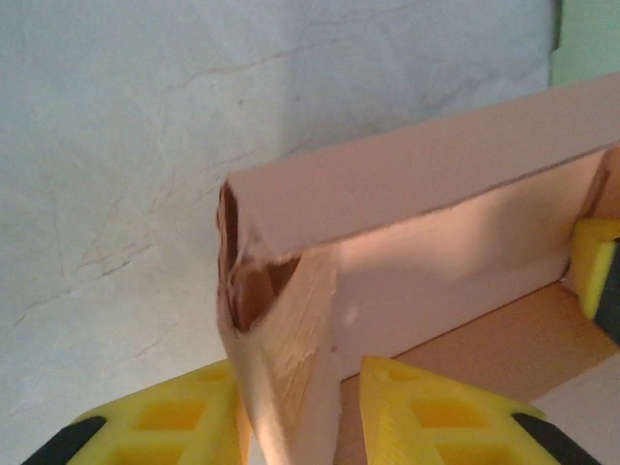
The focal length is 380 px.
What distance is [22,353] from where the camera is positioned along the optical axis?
102 mm

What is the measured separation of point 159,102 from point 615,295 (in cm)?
16.6

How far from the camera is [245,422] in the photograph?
80 mm

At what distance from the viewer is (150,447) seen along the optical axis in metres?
0.06

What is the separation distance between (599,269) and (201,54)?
15.5 centimetres

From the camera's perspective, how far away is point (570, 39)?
0.648 feet

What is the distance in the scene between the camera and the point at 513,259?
153 millimetres

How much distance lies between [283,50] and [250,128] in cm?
2.9

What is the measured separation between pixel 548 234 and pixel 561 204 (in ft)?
0.04

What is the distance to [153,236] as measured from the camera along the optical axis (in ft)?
0.38

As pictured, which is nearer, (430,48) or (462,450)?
(462,450)

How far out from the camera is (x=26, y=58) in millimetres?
94

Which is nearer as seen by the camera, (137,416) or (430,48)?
(137,416)

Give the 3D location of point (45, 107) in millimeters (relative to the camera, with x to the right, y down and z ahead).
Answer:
(-67, -33, 97)

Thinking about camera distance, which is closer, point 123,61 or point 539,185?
point 123,61

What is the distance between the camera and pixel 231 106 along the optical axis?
0.396 feet

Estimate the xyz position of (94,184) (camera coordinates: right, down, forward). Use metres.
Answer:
(-0.058, -0.014, 0.105)

